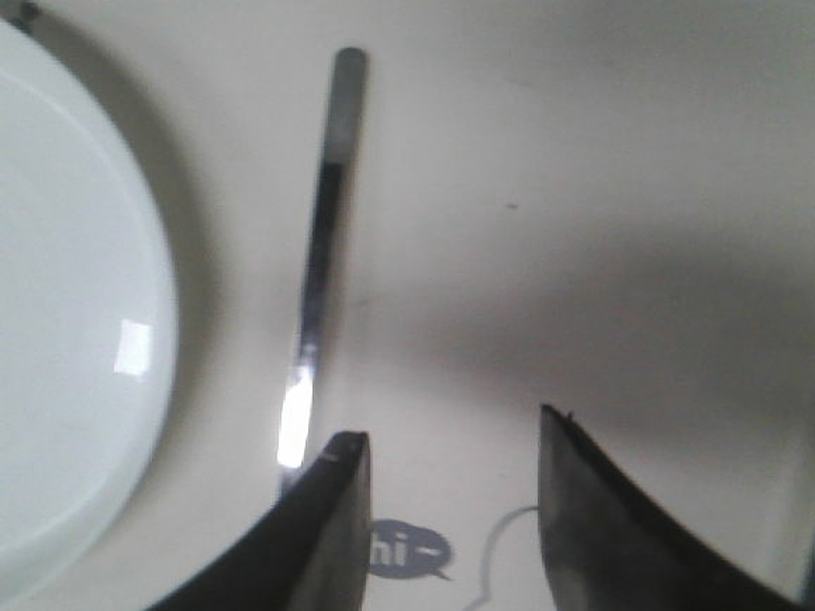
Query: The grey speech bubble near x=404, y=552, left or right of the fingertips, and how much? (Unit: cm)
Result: 1.6 centimetres left
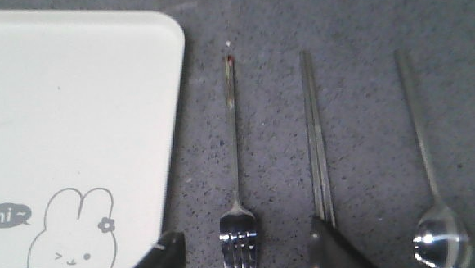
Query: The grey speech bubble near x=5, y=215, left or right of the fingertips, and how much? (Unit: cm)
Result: 17.2 centimetres left
